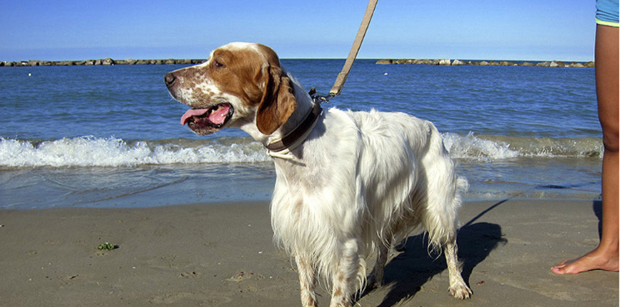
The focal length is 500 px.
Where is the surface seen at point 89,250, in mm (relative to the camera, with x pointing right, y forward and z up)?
(-1921, 4336, -851)

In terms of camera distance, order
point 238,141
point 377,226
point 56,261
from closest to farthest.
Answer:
point 377,226 → point 56,261 → point 238,141

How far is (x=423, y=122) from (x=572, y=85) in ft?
97.2

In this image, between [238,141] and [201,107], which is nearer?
[201,107]

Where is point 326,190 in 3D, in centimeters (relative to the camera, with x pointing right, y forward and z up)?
(9, 284, -21)

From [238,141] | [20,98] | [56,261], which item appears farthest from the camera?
[20,98]

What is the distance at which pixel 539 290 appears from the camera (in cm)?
365

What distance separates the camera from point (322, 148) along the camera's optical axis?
2.85 m

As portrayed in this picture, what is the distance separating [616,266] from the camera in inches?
150

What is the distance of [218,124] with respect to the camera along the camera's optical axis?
2.83 m

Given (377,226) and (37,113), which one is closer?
(377,226)

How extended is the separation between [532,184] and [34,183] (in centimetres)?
712

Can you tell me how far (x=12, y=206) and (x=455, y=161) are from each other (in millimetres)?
7027

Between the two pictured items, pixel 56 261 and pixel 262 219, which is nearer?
pixel 56 261

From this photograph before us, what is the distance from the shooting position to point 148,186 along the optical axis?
6.94 meters

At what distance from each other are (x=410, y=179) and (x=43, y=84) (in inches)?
1171

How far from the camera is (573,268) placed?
3854 millimetres

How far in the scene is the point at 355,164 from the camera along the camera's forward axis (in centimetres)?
290

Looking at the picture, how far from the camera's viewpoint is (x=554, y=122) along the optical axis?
44.8 feet

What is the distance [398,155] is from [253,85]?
3.69 ft

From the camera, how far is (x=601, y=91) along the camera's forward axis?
3463mm

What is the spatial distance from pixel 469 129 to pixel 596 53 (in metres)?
9.04

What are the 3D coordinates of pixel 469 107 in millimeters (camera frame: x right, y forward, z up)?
(5423, 16891, 1558)
